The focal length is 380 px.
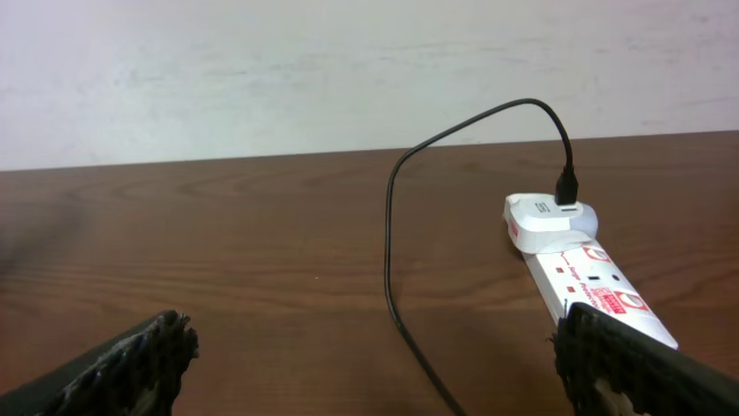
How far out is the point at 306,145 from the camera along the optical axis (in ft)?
2.046

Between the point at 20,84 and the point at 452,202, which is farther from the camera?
the point at 20,84

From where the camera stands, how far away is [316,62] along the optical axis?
1.822ft

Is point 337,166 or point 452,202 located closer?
point 452,202

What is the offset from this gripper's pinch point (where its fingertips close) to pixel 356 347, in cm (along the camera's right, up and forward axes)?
(-0.7, -7.4, 19.3)

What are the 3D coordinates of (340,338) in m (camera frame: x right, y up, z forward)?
(-0.021, -0.104, 0.297)

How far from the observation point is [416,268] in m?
0.356

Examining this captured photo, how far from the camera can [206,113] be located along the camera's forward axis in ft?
1.972

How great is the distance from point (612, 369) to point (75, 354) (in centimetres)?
38.6

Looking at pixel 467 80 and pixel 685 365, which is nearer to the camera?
pixel 685 365

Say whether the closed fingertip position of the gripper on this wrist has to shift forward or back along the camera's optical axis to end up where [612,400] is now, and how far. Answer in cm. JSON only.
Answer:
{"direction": "back", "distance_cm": 1.7}

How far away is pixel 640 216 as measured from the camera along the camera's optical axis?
0.409 meters

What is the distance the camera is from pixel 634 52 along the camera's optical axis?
525 mm

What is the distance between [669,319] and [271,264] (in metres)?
0.347

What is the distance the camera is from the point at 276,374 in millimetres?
274

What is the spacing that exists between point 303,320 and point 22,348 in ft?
0.811

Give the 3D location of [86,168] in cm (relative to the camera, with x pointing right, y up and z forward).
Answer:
(-50.0, 6.8, 66.2)

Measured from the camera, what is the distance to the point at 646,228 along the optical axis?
390 mm

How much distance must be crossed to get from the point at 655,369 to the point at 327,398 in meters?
0.230

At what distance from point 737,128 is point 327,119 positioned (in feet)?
2.075

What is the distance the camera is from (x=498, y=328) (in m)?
0.289

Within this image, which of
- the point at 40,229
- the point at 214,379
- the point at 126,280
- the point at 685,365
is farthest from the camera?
the point at 40,229

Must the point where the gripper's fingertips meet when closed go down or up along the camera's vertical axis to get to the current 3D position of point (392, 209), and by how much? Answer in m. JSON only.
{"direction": "up", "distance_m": 0.030}

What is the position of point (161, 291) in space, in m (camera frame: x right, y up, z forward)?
(-0.201, -0.084, 0.365)

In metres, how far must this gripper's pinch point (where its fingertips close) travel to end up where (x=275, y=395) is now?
0.202

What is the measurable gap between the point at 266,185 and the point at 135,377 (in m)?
0.482

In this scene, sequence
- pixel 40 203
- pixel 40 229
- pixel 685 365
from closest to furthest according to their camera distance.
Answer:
1. pixel 685 365
2. pixel 40 229
3. pixel 40 203
